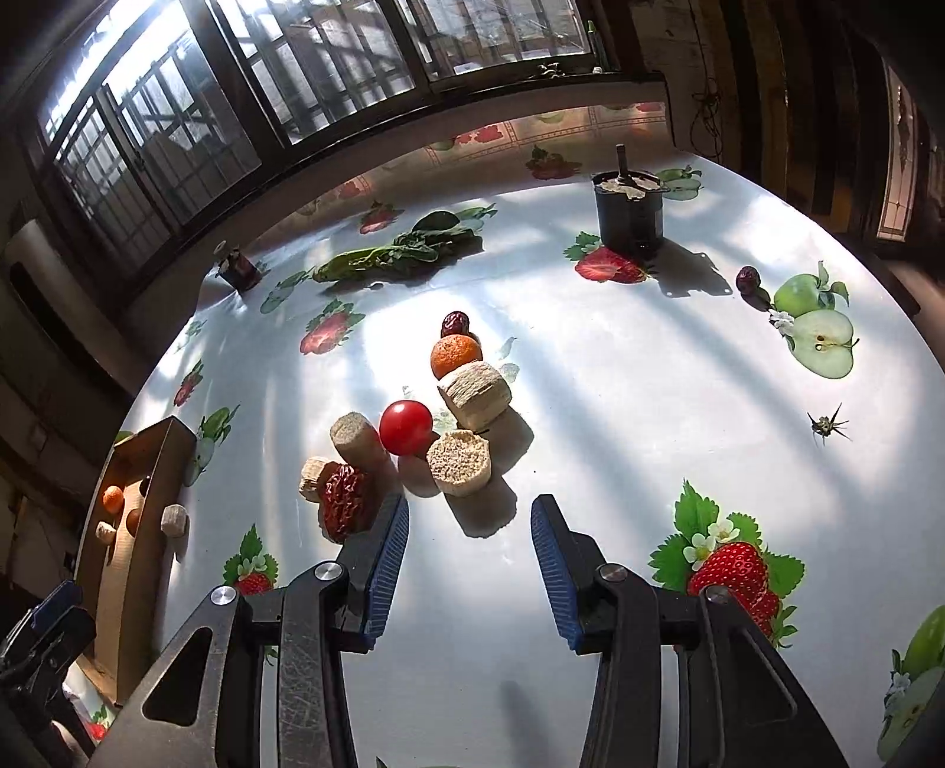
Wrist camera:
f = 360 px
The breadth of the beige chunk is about 1.2 inches.
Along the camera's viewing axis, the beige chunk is 6.8 inches out.
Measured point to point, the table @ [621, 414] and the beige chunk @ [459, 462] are 3.5 inches apart.
